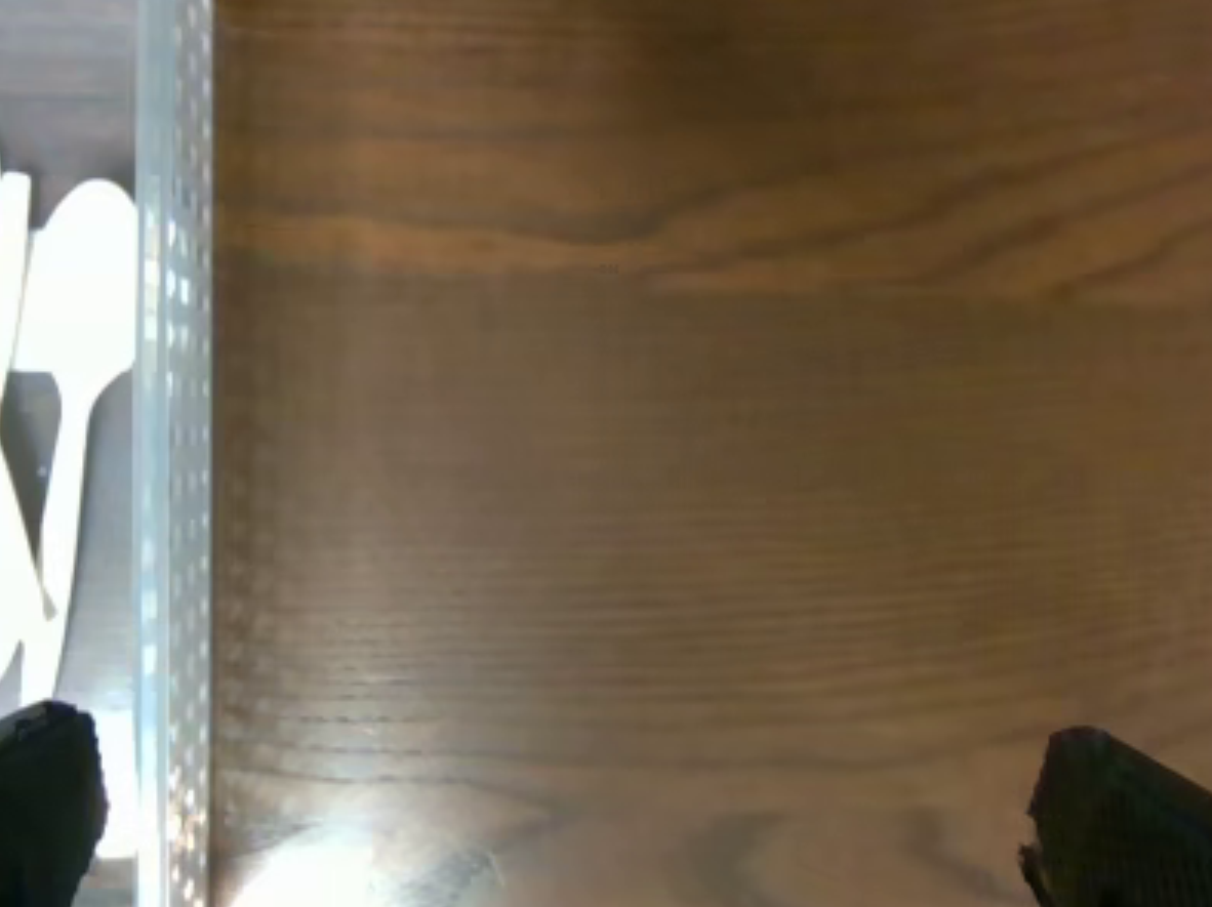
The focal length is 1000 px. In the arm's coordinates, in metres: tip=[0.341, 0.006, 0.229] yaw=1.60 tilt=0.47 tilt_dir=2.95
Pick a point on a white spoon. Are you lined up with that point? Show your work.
White spoon: at (81, 293)
Going straight down, the gripper lands at: (482, 556)
Gap right in the image ≈ -0.128 m
Gap up in the image ≈ 0.084 m
Image right, in the arm's axes = (cos(yaw), sin(yaw)) = (cos(1.60), sin(1.60)) = (-0.029, 1.000)
Image up, in the arm's axes = (-sin(yaw), cos(yaw)) = (-1.000, -0.029)
Move = gap right × image right + gap up × image up = -0.128 × (-0.029, 1.000) + 0.084 × (-1.000, -0.029) = (-0.080, -0.130) m
Target = tip + move = (0.341, 0.006) + (-0.080, -0.130) = (0.261, -0.124) m
Length of the move = √((-0.080)² + (-0.130)²) = 0.153 m
Lined up (within 0.02 m)? 0.153 ≥ 0.02, so no
